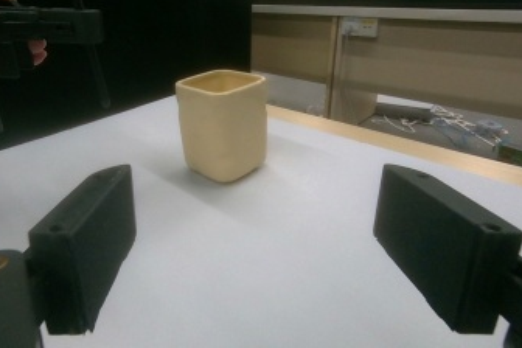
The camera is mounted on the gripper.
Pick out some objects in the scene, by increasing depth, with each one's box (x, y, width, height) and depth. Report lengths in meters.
- beige square cup: [176, 70, 91, 113]; 0.349 m
- tangled white cable: [371, 115, 47, 19]; 2.107 m

